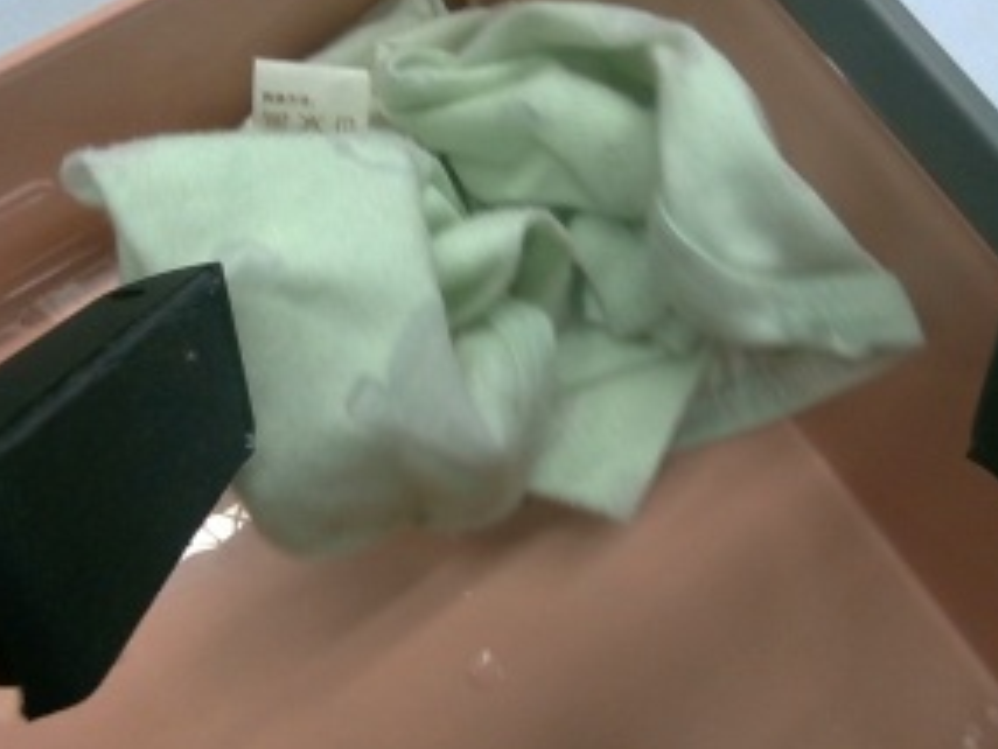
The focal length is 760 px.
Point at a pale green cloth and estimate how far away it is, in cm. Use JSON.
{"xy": [551, 288], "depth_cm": 13.4}
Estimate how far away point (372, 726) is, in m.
0.15
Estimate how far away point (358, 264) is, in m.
0.10
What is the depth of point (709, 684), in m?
0.16
